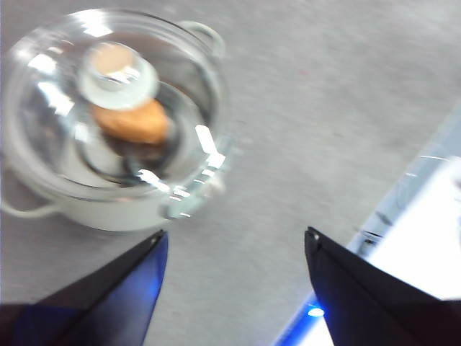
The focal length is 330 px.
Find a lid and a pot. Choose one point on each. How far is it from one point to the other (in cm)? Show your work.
Lid: pixel (109, 108), depth ≈ 31.9 cm
Pot: pixel (137, 209), depth ≈ 34.2 cm
Difference across the image ≈ 10.3 cm
Depth difference = 34.2 − 31.9 = 2.3 cm
Distance = √(difference across the image² + depth difference²) = √(10.3² + 2.3²) = 10.6 cm
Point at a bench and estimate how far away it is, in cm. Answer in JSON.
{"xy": [324, 108], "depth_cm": 56.6}
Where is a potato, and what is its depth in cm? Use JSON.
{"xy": [133, 121], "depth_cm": 38.5}
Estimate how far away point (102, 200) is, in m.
0.316
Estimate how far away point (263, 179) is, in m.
0.499
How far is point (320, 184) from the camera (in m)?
0.510
